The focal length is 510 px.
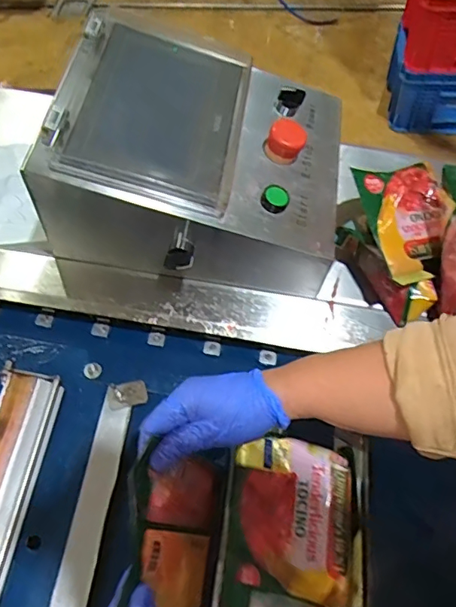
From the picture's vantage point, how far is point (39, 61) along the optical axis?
2.229 m

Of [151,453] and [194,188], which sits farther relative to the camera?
[194,188]

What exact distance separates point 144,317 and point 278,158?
221 mm

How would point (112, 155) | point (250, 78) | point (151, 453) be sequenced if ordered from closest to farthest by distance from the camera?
point (151, 453)
point (112, 155)
point (250, 78)

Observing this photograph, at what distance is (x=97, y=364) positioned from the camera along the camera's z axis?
0.542 metres

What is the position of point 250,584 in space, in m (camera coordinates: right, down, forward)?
(0.020, 0.243, 0.437)

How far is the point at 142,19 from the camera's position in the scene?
2.216 meters

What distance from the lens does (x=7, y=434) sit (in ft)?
1.586

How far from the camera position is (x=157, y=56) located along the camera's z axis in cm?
53.6

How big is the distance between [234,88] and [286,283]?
220 mm

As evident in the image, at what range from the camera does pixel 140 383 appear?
532mm

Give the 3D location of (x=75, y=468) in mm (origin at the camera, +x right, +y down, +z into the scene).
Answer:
(-149, 161, 496)

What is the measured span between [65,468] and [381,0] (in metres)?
2.185

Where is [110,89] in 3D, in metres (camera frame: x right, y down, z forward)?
(-0.114, -0.208, 0.491)

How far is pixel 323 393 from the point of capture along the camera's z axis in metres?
0.405

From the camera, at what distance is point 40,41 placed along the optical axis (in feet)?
7.184

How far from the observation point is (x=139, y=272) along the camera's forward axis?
22.34 inches

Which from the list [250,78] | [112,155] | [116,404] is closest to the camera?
[112,155]

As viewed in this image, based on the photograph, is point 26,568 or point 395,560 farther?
point 395,560

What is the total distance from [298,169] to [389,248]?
128mm

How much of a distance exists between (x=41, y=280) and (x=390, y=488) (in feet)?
1.610

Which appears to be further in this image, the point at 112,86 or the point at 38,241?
the point at 38,241

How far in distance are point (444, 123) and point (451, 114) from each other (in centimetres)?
3.7
